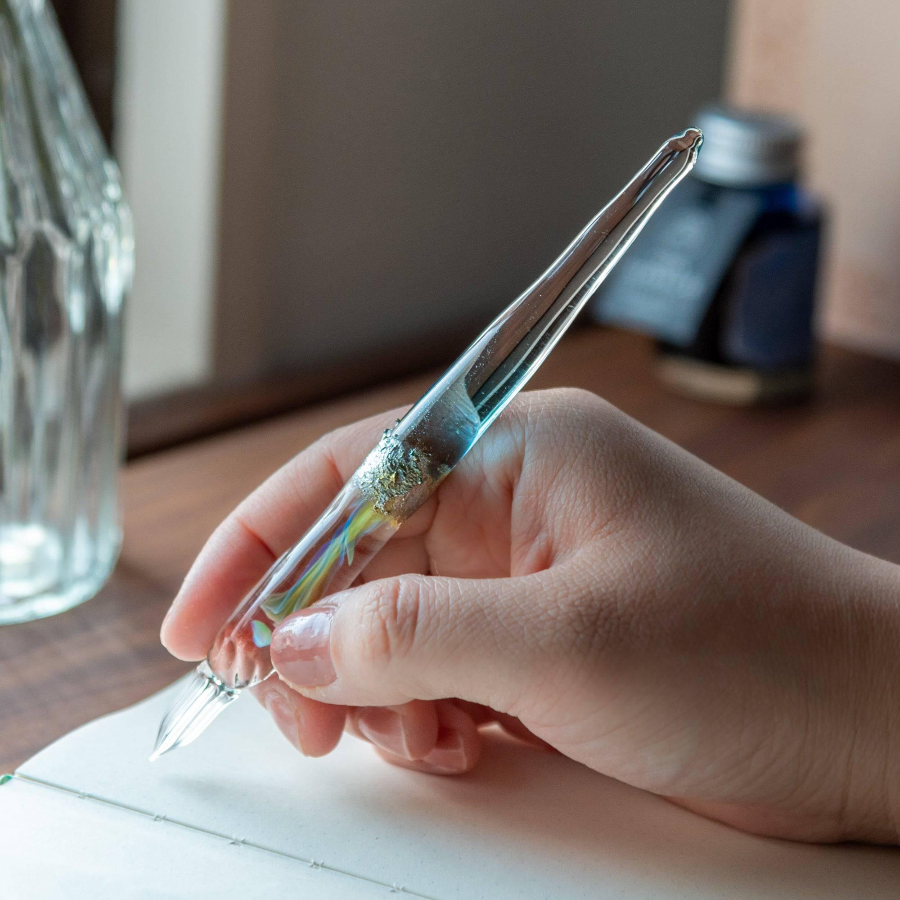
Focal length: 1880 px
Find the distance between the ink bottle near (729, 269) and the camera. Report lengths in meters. 0.535
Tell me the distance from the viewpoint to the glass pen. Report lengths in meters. 0.328
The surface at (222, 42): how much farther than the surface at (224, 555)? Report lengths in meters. 0.136
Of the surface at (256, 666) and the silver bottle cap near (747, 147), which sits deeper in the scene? silver bottle cap near (747, 147)
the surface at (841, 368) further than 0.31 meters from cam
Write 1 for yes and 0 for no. 1
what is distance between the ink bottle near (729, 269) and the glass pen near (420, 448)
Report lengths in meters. 0.229
